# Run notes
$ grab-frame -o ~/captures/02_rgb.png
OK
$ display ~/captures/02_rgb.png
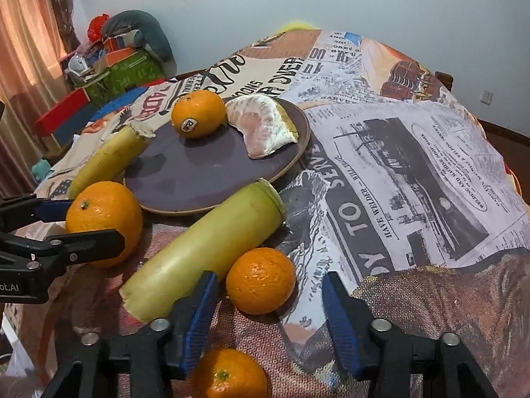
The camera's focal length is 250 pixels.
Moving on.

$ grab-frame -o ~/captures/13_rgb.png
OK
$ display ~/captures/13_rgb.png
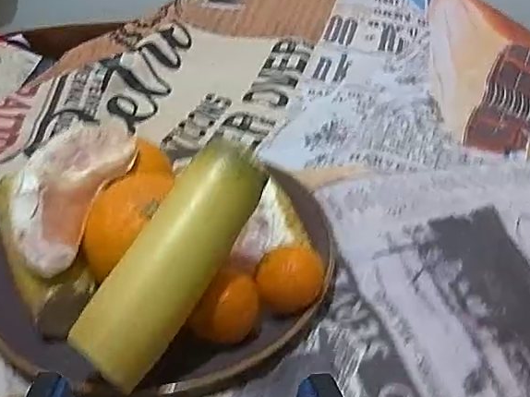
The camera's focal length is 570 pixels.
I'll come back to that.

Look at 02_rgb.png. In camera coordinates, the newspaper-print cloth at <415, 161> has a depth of 204 mm.
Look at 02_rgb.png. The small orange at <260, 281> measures 33 mm across.
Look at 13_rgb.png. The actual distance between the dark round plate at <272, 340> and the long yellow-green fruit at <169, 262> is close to 62 mm.
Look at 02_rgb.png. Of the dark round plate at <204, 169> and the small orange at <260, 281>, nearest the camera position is the small orange.
